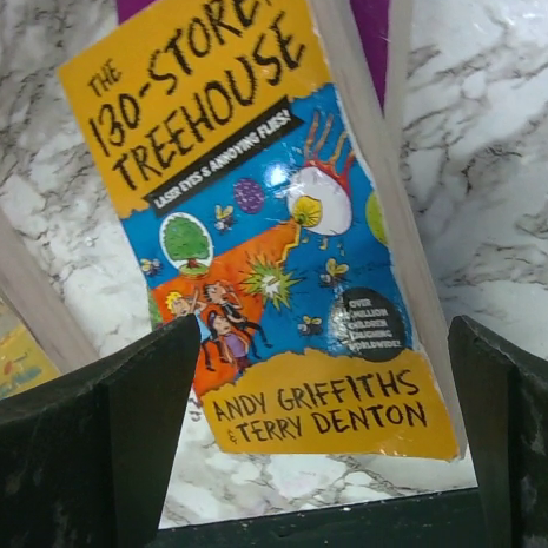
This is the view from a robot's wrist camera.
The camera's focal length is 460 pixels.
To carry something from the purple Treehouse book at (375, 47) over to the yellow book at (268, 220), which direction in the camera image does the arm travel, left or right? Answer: left
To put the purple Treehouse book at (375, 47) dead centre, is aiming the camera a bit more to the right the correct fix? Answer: yes
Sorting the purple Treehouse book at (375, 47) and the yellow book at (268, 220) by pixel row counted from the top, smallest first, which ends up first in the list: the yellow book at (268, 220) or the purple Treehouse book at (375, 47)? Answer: the purple Treehouse book
